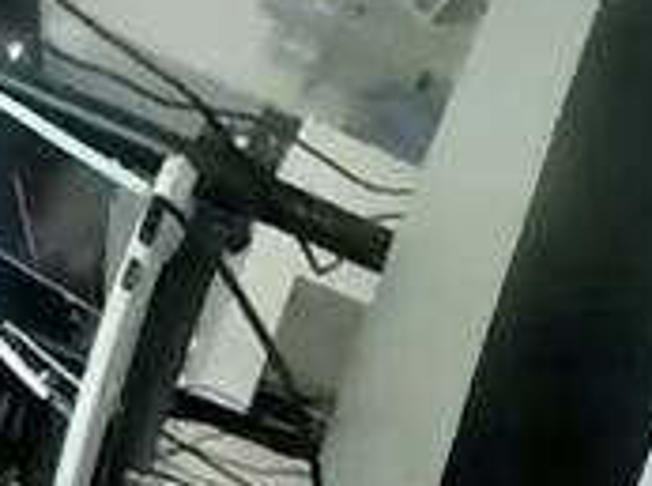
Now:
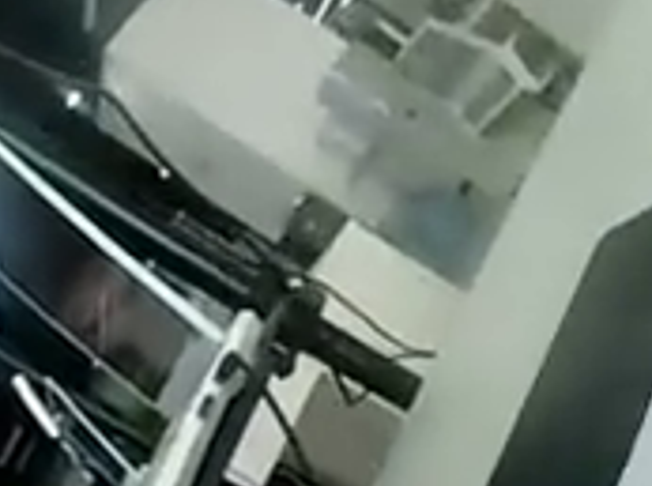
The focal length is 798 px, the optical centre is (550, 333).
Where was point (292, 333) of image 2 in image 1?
[241, 197]
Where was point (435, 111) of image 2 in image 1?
[383, 3]
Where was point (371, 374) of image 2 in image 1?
[340, 237]
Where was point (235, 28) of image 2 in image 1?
out of view
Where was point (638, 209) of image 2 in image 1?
out of view
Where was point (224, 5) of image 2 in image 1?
out of view
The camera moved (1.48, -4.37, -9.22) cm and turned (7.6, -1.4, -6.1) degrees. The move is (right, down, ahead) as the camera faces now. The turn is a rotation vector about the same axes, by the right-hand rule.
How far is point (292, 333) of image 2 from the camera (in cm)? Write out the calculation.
Same point in image 1: (241, 197)
Lens distortion: too large to triangulate
Estimated depth ≈ 57.8 cm
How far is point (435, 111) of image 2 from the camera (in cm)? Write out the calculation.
Same point in image 1: (383, 3)
Lens distortion: too large to triangulate
Estimated depth ≈ 347.5 cm
